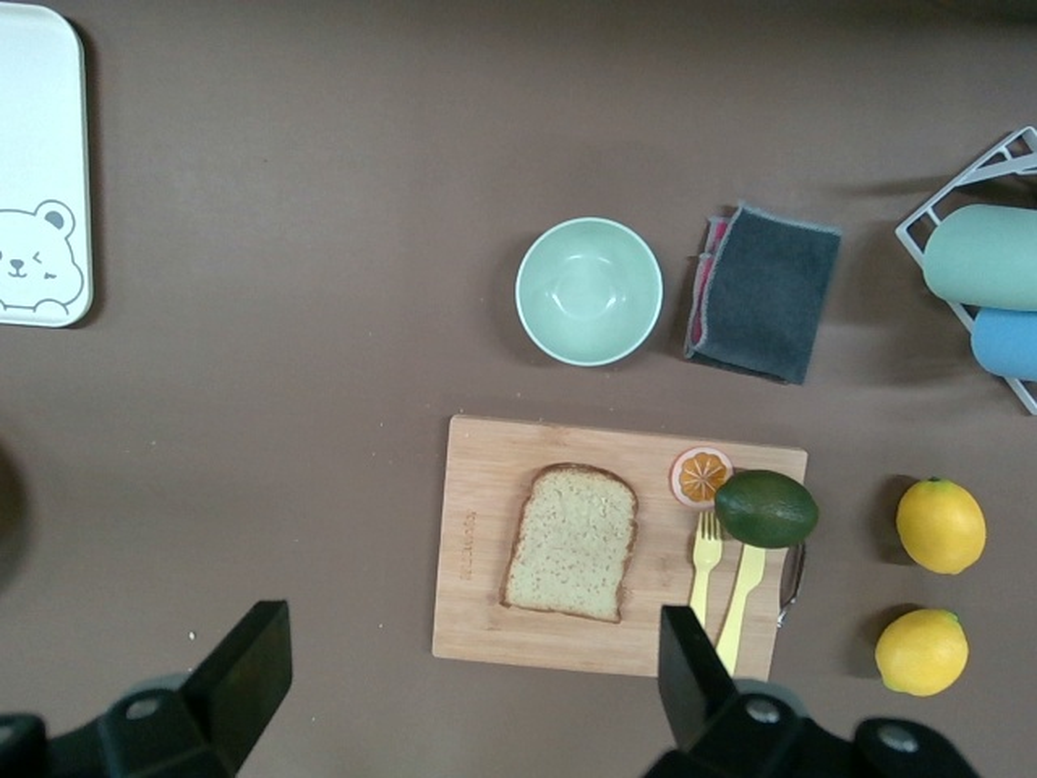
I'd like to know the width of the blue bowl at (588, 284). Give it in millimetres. 121
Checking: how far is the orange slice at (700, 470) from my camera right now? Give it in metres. 0.571
